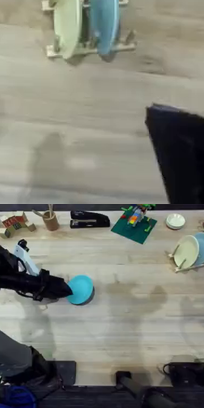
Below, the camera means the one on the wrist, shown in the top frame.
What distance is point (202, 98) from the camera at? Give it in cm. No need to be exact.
59 cm

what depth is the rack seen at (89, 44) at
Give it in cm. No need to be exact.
56 cm

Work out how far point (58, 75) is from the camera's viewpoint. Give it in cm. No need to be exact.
56 cm

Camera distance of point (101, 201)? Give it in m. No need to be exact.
0.55 m

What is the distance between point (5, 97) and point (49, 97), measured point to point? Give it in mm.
61 mm

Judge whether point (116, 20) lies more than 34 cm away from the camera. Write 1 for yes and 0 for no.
1

